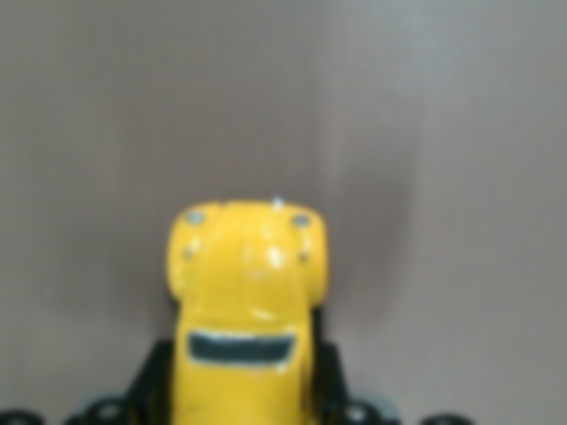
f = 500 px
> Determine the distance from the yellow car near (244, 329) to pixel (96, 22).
10.7 cm
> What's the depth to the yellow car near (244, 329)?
12.9 cm
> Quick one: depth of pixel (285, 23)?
15.5 cm
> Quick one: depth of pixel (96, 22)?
15.6 cm
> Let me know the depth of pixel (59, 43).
15.7 cm
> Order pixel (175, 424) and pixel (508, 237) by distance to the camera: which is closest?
pixel (175, 424)
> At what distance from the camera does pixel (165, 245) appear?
16.2 cm
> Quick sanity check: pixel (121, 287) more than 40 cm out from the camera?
nope
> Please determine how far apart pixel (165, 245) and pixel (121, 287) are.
2.0 cm
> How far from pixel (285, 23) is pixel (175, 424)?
12.0 cm
